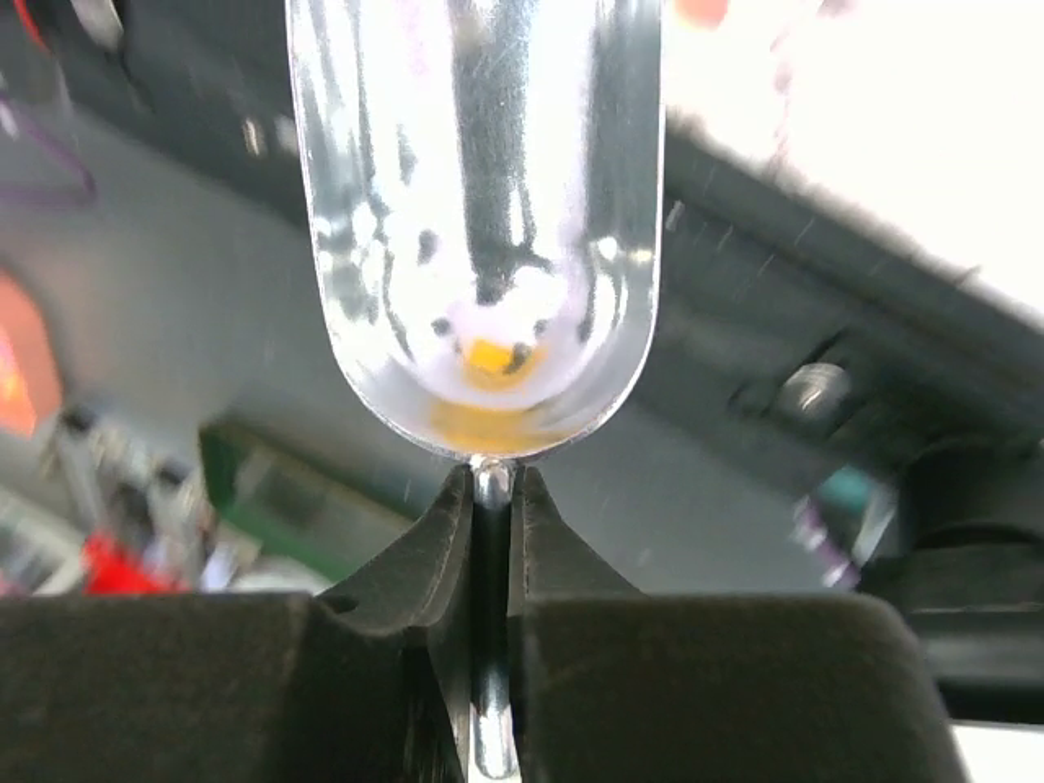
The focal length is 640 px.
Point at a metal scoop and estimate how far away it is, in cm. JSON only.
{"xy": [480, 137], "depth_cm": 11.5}
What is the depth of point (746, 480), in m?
0.39
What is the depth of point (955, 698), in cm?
22.2
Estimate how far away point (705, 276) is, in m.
0.32
